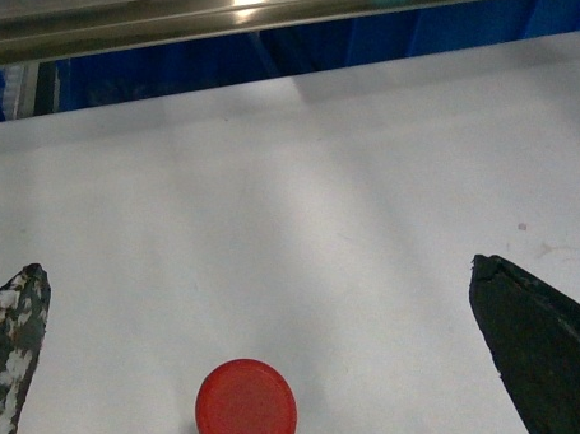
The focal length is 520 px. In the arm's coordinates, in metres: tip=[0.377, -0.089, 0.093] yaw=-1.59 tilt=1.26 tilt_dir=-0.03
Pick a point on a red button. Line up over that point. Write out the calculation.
Red button: pixel (244, 406)
Where the gripper would land: (247, 429)
Offset right in the picture ≈ -0.001 m
Offset up in the picture ≈ 0.008 m
Picture right, in the arm's axes = (cos(yaw), sin(yaw)) = (cos(-1.59), sin(-1.59)) = (-0.019, -1.000)
Picture up, in the arm's axes = (-sin(yaw), cos(yaw)) = (1.000, -0.019)
Move = offset right × picture right + offset up × picture up = -0.001 × (-0.019, -1.000) + 0.008 × (1.000, -0.019) = (0.008, 0.001) m
Goal = tip + move = (0.377, -0.089) + (0.008, 0.001) = (0.385, -0.088) m
Length of the move = √(0.008² + 0.001²) = 0.008 m
Lined up already (within 0.02 m)? 0.008 < 0.02, so yes
